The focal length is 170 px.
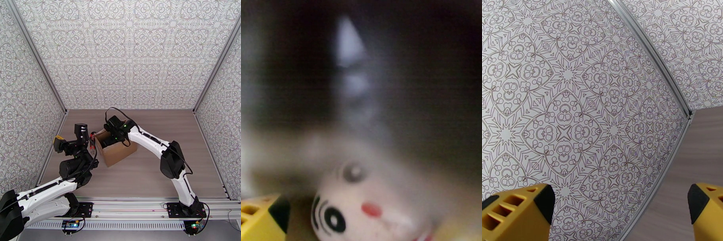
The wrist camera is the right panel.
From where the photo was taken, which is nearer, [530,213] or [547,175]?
[530,213]

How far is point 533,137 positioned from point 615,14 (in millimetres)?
497

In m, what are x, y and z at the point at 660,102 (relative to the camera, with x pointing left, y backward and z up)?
(-0.223, -0.612, 0.067)

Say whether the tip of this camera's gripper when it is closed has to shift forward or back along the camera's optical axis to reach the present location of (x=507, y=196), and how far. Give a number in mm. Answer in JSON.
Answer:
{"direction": "back", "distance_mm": 22}

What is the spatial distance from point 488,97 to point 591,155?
1.023ft

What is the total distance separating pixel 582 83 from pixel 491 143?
29.3cm

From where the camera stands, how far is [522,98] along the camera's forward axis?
365 millimetres

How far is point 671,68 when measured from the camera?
60.2 centimetres

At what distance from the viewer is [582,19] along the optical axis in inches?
17.93

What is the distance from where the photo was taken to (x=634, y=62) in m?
0.56

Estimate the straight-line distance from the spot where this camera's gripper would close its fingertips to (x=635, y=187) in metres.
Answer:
0.47

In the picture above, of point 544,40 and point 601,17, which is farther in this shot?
point 601,17

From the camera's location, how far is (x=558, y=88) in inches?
16.44

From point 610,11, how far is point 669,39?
23.9 cm

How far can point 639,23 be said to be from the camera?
54.2 centimetres

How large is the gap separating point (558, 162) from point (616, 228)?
0.985 ft

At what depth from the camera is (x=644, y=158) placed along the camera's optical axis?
0.55 meters

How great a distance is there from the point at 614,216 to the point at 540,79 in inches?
18.00

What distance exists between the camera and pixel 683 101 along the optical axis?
2.123 ft

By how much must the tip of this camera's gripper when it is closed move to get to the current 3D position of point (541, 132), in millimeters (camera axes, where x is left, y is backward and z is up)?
(161, -296, 16)

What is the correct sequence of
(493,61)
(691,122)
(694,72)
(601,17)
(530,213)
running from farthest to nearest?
(691,122) → (694,72) → (601,17) → (493,61) → (530,213)

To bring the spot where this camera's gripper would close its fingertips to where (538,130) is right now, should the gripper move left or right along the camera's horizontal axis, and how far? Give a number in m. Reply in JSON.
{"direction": "left", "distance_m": 0.167}

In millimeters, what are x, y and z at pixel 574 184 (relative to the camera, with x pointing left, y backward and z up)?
(78, -418, -170)

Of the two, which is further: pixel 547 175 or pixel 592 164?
pixel 592 164

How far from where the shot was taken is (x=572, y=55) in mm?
438

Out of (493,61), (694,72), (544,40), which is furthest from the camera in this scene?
(694,72)

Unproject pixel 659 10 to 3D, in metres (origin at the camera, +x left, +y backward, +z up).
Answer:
(-0.189, -0.451, 0.379)
